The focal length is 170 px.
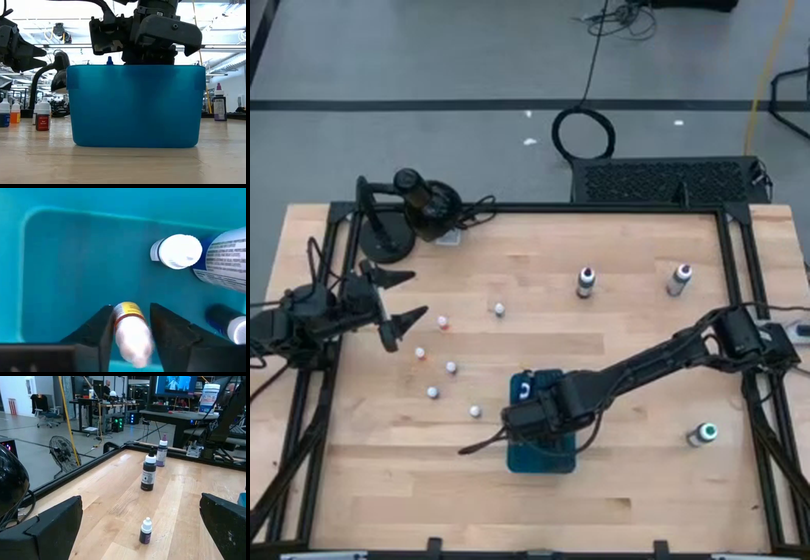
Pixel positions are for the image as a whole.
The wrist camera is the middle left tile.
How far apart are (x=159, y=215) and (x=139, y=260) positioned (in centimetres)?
3.2

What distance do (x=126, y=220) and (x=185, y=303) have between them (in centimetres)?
7.2

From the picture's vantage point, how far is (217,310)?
11.7cm

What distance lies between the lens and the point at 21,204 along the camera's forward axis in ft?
0.343

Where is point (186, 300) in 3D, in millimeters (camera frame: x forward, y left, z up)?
(121, -46, -15)

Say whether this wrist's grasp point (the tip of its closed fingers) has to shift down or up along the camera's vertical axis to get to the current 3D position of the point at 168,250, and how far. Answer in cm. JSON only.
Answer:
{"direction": "up", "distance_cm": 3.4}

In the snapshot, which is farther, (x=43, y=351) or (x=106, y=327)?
(x=106, y=327)

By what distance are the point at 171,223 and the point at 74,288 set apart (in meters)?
0.081

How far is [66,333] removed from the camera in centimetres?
12.3

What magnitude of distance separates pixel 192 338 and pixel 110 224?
0.279ft

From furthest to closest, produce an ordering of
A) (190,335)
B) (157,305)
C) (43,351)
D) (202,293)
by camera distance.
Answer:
(202,293) > (157,305) > (190,335) > (43,351)

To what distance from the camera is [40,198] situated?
0.107m

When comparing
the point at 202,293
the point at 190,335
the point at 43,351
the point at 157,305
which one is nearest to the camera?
the point at 43,351

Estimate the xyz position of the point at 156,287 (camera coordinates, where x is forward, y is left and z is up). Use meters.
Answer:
(0.120, -0.024, -0.005)

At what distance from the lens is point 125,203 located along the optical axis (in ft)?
0.360

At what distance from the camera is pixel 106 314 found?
8.4cm

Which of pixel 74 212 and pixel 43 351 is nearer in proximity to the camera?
pixel 43 351

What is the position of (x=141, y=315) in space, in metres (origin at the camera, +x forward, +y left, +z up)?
(0.093, -0.010, -0.020)

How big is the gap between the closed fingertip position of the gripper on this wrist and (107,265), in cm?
3.5

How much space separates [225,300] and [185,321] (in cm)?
6.3

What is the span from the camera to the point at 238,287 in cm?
8.0

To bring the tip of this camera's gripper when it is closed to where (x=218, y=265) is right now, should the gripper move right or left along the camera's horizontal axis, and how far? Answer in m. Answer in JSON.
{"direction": "right", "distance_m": 0.043}

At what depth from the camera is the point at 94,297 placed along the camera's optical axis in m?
0.119

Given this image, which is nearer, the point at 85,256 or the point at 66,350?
the point at 66,350

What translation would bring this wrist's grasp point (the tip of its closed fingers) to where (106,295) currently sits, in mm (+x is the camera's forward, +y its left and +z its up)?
(10, 18, 8)

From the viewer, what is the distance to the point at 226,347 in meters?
0.045
